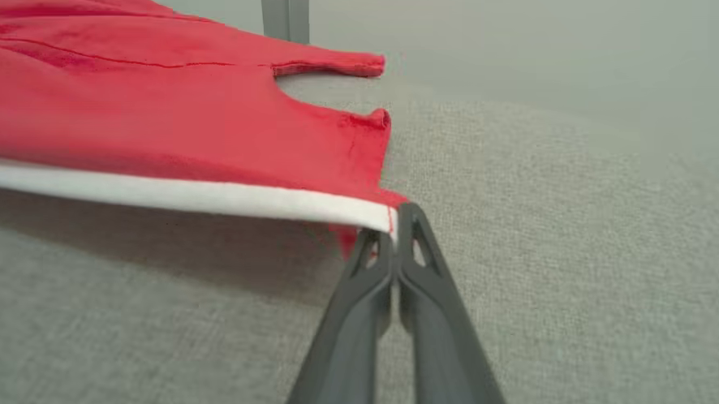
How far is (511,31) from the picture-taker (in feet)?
1.671

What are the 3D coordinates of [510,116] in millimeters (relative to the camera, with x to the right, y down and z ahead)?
(102, -58, 262)

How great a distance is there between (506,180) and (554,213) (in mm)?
29

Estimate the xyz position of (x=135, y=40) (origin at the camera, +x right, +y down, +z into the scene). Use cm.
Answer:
(-14.1, -10.2, 25.3)

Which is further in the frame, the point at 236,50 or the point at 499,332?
the point at 236,50

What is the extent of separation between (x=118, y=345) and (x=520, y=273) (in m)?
0.145

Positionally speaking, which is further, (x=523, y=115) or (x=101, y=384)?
(x=523, y=115)

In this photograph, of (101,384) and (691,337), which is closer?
(101,384)

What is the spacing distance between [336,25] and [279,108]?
399mm

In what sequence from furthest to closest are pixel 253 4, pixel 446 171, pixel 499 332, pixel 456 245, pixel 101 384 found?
pixel 253 4
pixel 446 171
pixel 456 245
pixel 499 332
pixel 101 384

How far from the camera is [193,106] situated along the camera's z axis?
0.210 m

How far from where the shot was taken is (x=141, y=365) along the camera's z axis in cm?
12.5

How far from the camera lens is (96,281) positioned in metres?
0.144

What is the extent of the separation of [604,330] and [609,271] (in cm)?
3.2

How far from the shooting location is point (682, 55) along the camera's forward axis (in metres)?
0.471

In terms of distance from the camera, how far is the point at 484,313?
0.147 m

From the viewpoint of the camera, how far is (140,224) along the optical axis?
163 mm

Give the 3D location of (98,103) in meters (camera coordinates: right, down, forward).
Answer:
(-0.127, -0.048, 0.198)

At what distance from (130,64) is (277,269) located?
175 millimetres

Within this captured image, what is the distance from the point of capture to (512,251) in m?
0.169

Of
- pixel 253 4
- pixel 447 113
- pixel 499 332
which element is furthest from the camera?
pixel 253 4

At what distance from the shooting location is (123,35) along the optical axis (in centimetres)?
25.2

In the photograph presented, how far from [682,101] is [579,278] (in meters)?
0.516
